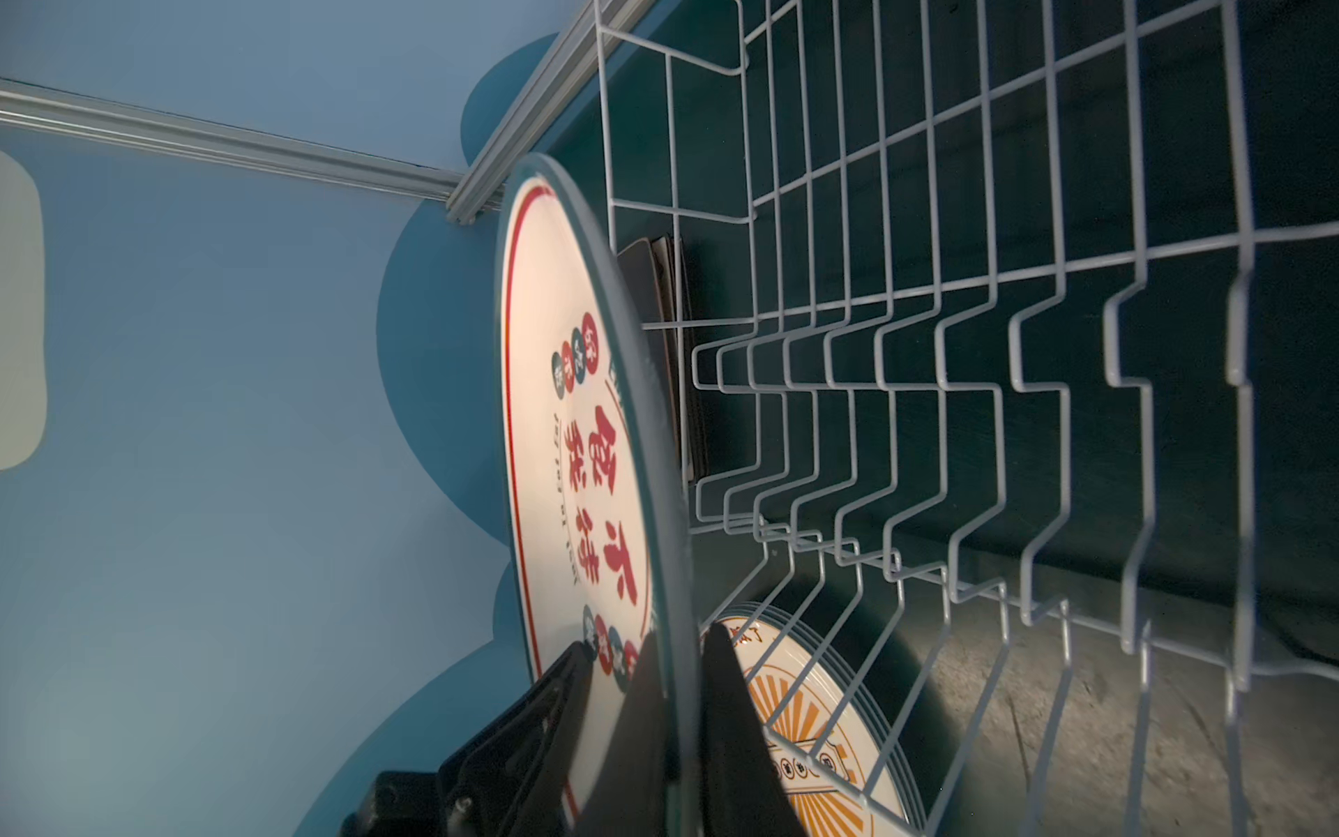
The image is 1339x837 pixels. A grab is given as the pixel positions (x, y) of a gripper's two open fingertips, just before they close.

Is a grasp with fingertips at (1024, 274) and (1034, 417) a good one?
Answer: Yes

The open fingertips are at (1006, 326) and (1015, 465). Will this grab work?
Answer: No

